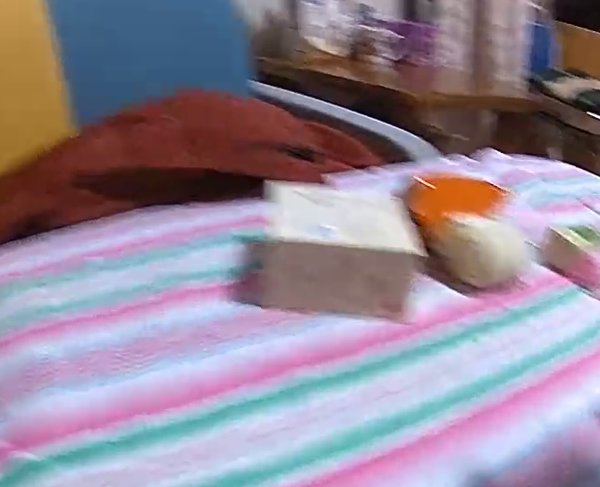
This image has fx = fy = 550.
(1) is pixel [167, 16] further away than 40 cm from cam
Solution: Yes.
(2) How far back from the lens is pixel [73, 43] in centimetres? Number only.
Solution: 88.7
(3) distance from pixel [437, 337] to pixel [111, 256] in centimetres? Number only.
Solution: 24.8
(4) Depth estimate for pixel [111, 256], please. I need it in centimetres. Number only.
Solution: 41.0
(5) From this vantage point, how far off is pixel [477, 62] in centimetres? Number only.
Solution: 169.6
